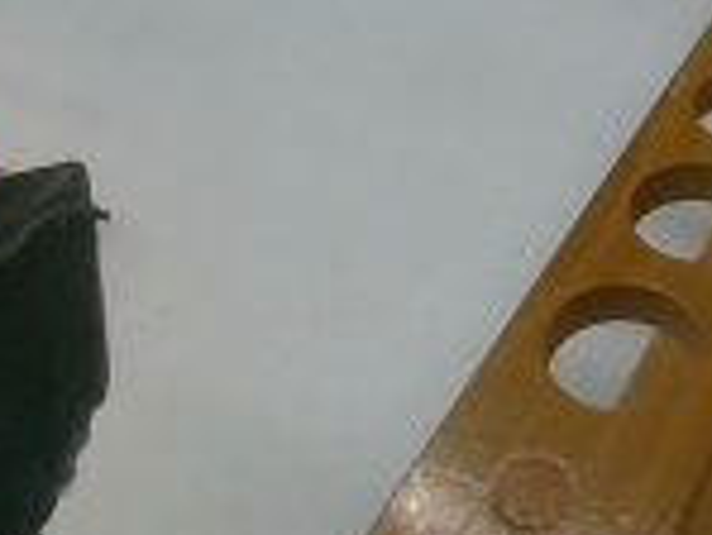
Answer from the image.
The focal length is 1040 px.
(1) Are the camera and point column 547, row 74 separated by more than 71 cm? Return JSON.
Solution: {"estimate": false}
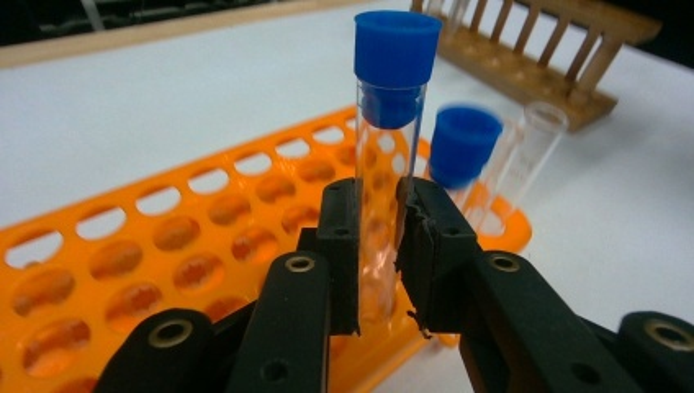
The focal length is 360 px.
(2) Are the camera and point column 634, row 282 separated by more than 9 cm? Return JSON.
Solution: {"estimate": true}
